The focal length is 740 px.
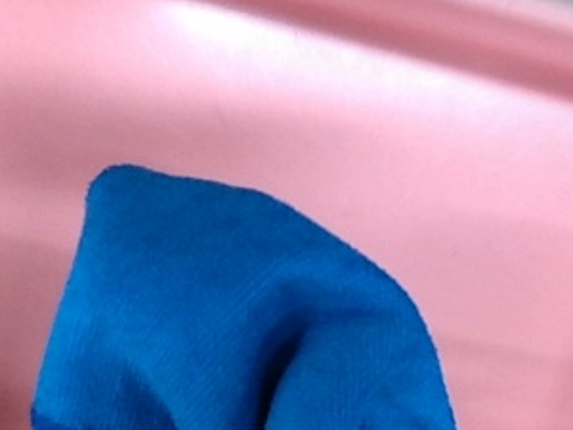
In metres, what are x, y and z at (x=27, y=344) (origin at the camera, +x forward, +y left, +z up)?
(0.283, 0.098, -0.050)

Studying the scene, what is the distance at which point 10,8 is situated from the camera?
25.7 centimetres

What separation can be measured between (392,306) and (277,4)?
139 millimetres

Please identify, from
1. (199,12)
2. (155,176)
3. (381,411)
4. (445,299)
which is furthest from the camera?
(445,299)

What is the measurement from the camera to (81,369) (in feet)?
0.53

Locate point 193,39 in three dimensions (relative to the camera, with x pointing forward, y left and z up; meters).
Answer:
(0.259, 0.032, 0.060)

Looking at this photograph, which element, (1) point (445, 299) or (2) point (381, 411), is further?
(1) point (445, 299)

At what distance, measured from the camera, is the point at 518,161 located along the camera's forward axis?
10.57 inches

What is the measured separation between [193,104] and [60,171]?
5.4 cm

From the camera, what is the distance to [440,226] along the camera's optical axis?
0.898 ft

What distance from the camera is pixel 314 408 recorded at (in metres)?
0.13

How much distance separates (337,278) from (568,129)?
15.9 centimetres

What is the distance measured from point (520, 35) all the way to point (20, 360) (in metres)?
0.21

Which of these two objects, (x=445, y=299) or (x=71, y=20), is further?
(x=445, y=299)

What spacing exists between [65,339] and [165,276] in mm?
31

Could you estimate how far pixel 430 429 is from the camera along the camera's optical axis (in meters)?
0.14

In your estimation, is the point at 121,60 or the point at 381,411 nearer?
the point at 381,411

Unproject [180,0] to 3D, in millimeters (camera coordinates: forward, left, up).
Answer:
(255, 36, 72)

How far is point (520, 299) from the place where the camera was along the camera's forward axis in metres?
0.28

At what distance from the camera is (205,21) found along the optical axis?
0.844 feet

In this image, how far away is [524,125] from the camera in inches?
10.46

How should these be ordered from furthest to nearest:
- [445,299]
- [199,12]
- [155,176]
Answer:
[445,299], [199,12], [155,176]

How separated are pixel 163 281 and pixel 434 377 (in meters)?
0.06
